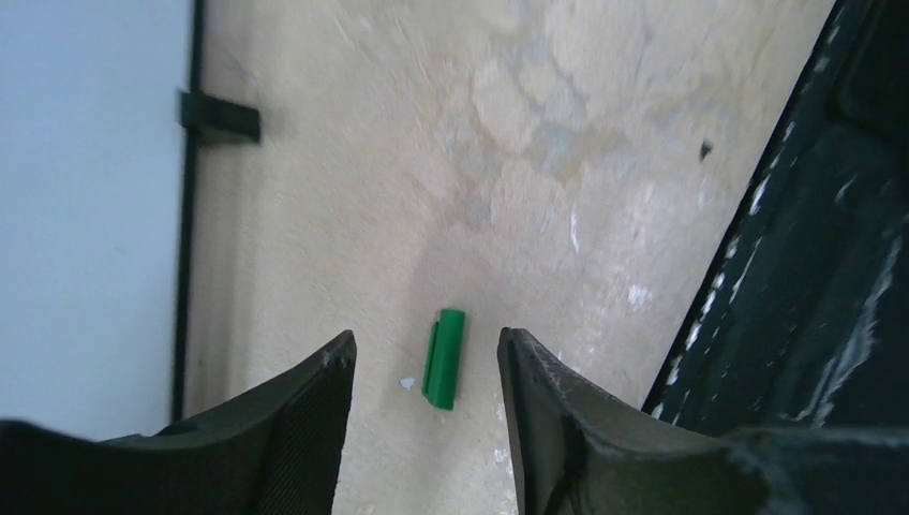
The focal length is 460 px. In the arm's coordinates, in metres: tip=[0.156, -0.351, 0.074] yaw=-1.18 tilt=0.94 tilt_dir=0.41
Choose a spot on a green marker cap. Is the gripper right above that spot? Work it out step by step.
Green marker cap: pixel (443, 356)
Where the gripper would land: (444, 333)
Offset right in the picture ≈ -0.001 m
Offset up in the picture ≈ -0.009 m
Picture right, in the arm's axes = (cos(yaw), sin(yaw)) = (cos(-1.18), sin(-1.18)) = (0.381, -0.925)
Picture up, in the arm's axes = (-sin(yaw), cos(yaw)) = (0.925, 0.381)
Move = offset right · picture right + offset up · picture up = -0.001 · (0.381, -0.925) + (-0.009) · (0.925, 0.381) = (-0.009, -0.003) m
Goal = tip + move = (0.156, -0.351) + (-0.009, -0.003) = (0.147, -0.354) m
Distance to move = √((-0.009)² + (-0.003)²) = 0.009 m
Lined up (within 0.02 m)? 0.009 < 0.02, so yes
